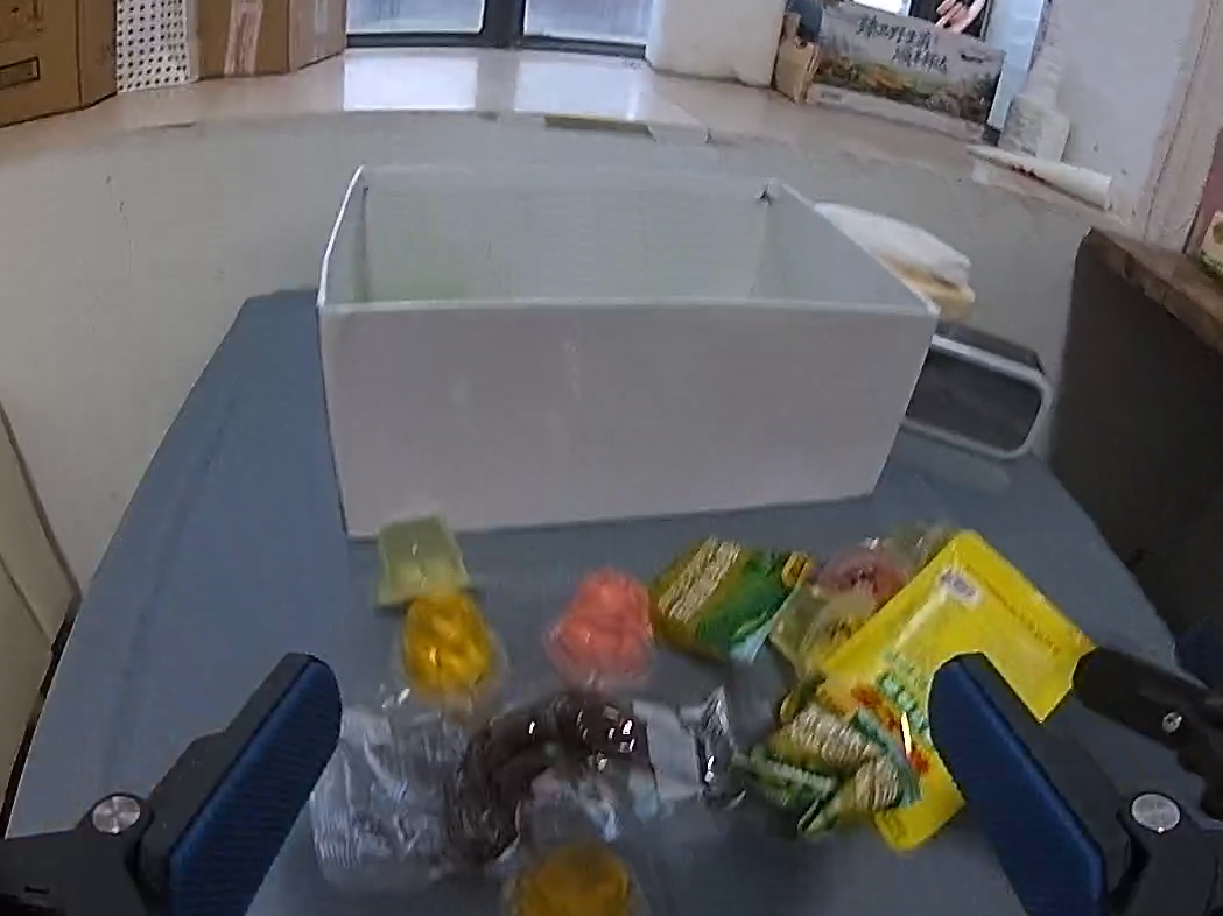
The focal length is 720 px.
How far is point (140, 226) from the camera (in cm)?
50.0
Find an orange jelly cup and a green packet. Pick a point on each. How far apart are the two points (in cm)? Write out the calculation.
Orange jelly cup: pixel (602, 631), depth ≈ 27.0 cm
Green packet: pixel (724, 596), depth ≈ 28.6 cm
Offset in the image plane ≈ 5.0 cm
Depth offset = 28.6 − 27.0 = 1.6 cm
Distance = √(offset in the image plane² + depth offset²) = √(5.0² + 1.6²) = 5.2 cm
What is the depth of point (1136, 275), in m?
0.60
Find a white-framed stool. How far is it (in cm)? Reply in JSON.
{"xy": [981, 392], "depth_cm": 42.6}
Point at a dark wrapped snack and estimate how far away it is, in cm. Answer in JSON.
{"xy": [538, 753], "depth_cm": 23.3}
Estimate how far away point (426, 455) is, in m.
0.29
